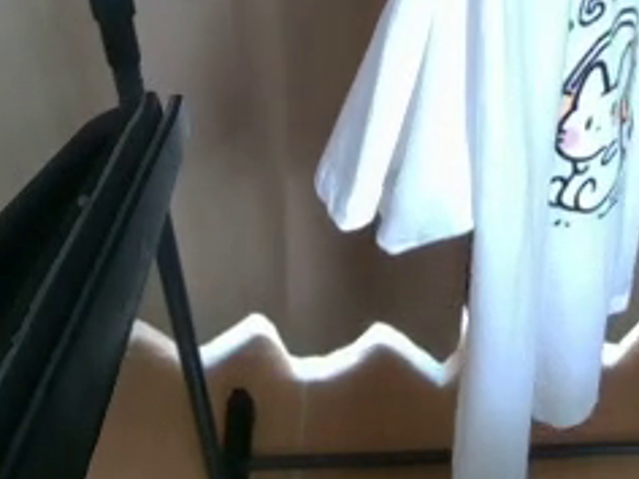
Can you measure pixel x=494, y=12 to pixel x=510, y=250 in m? Answer: around 0.206 m
In this picture, how far from the camera is pixel x=307, y=104 in m? Answer: around 1.086 m
How much farther into the scene does pixel x=234, y=136 lie than pixel x=477, y=442 in m? Answer: around 0.329 m
Work out whether pixel x=158, y=385 or pixel x=494, y=12 is the more distant one. Answer: pixel x=158, y=385
What depth does the camera see pixel x=510, y=250 at in m? Answer: around 0.628 m
